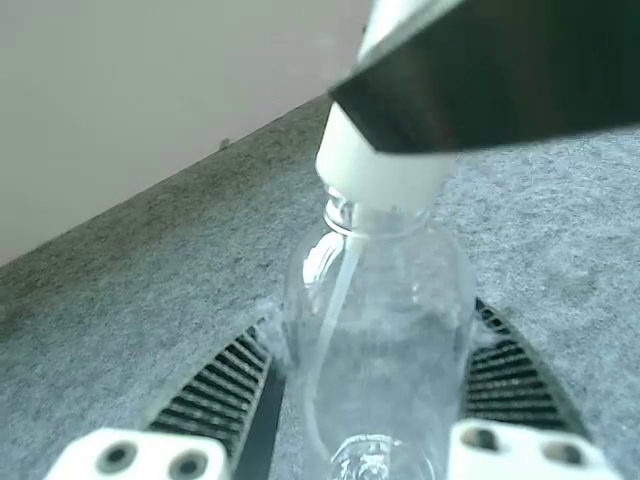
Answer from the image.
Measured in 3D, the distance from point (74, 202) to point (80, 191) is 12 mm.
The straight-line distance between point (282, 458) and point (199, 110) is 363 mm.
The range from the camera to point (324, 334) is 105 mm.
Between point (607, 164) and point (199, 110), the one more in the foreground is point (607, 164).
The distance from point (487, 454) to point (324, 334) is 43 mm.
The distance from the camera to point (487, 454) is 71 mm.
Relative to the camera, point (282, 458) sits at a depth of 213 mm.
Along the camera's viewing axis, point (74, 202) is 429 mm out.
